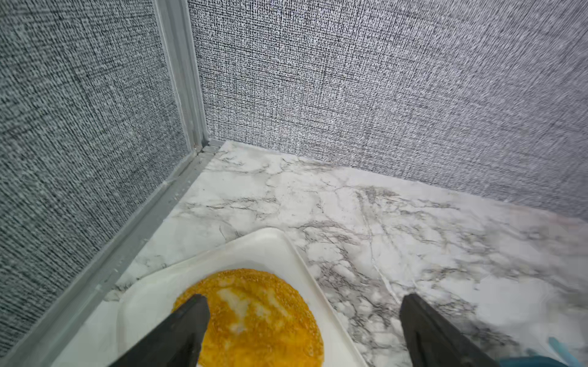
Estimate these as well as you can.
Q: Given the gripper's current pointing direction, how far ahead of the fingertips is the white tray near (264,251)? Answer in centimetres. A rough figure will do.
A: I'd say 18 cm.
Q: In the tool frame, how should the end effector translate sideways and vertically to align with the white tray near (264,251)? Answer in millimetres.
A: Shift 55 mm left and 135 mm down.
